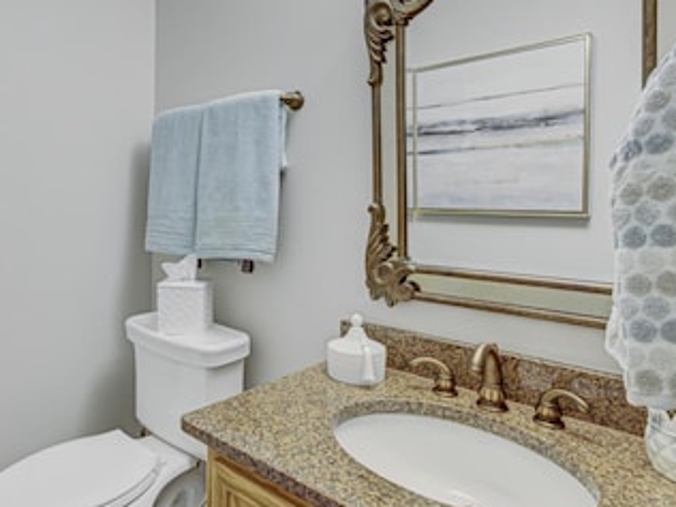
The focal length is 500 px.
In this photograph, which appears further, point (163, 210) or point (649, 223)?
point (163, 210)

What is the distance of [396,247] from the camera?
4.26 feet

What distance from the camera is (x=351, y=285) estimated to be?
1392 mm

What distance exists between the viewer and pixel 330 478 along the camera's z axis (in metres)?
0.82

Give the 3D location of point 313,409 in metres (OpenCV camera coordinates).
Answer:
(-0.07, 0.31, 1.06)

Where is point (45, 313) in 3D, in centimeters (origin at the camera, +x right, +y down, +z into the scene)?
(-101, 20, 159)

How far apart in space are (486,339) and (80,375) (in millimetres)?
1376

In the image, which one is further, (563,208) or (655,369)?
(563,208)

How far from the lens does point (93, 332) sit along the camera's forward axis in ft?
5.71

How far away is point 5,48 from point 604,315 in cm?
176

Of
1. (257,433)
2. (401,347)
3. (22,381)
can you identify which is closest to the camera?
(257,433)

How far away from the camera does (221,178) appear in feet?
4.92

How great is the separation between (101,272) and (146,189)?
367 mm

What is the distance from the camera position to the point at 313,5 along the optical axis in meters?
1.37

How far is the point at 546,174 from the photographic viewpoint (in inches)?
42.9

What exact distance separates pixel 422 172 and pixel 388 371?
19.3 inches

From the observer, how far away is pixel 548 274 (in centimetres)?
111

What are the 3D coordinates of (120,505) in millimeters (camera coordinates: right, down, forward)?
(-566, 632, 1265)

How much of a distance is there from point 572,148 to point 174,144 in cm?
117

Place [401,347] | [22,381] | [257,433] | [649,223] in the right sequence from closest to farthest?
[649,223]
[257,433]
[401,347]
[22,381]

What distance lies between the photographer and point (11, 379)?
1.53 meters

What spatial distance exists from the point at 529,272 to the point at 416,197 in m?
0.29

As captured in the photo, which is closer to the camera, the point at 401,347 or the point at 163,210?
the point at 401,347
